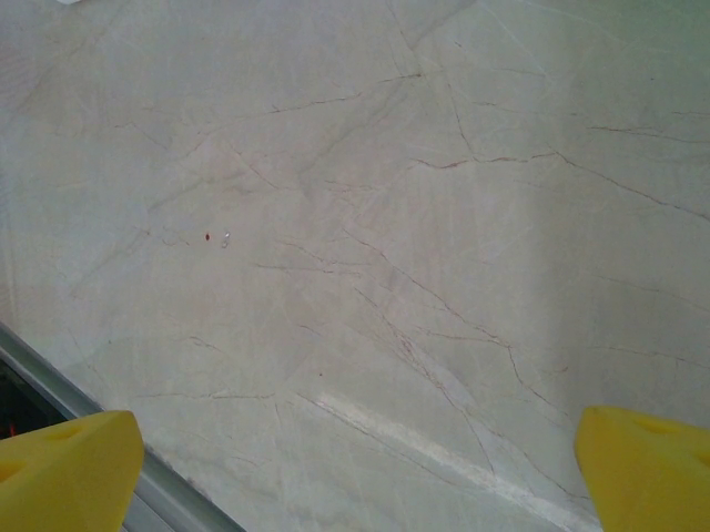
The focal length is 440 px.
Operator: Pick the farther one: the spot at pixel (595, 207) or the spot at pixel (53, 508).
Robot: the spot at pixel (595, 207)
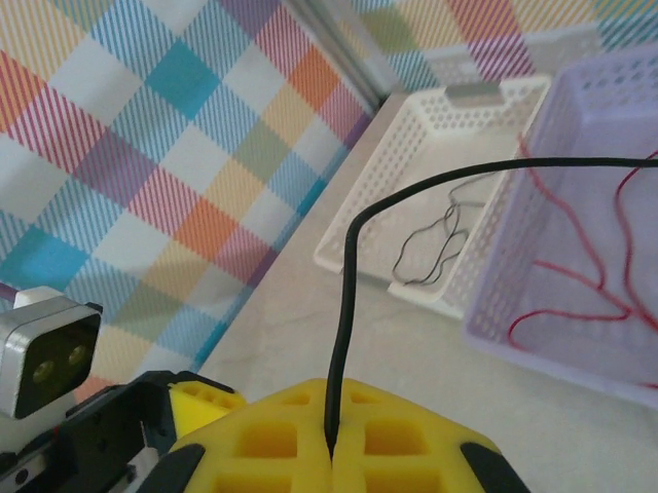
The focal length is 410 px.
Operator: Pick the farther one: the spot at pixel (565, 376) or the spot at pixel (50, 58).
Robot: the spot at pixel (50, 58)
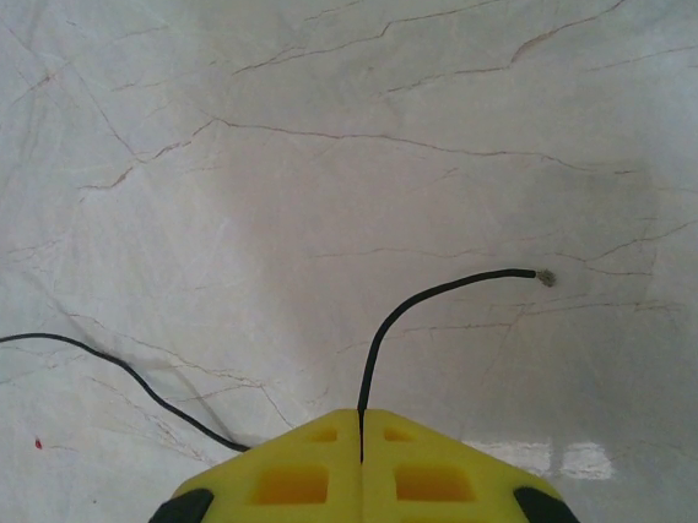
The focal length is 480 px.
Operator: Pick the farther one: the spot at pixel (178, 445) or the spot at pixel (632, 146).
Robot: the spot at pixel (178, 445)
